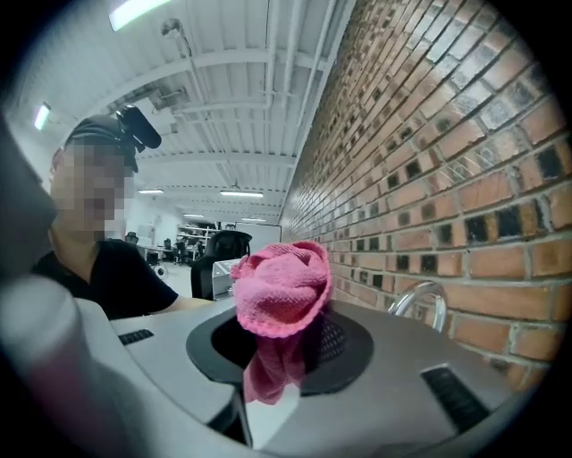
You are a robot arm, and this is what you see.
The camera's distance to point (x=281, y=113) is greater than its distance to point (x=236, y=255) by 2.7 feet.
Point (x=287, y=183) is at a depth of 11.5 feet.
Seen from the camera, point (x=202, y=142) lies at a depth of 6.7 feet.
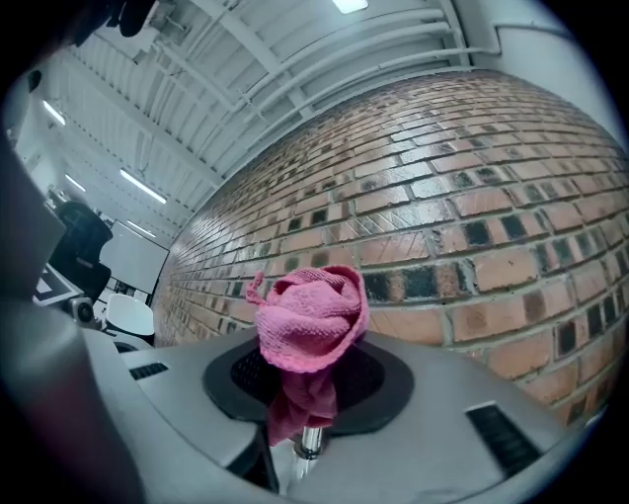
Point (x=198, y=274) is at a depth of 2.2 feet.
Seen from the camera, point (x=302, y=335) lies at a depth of 0.2 feet.
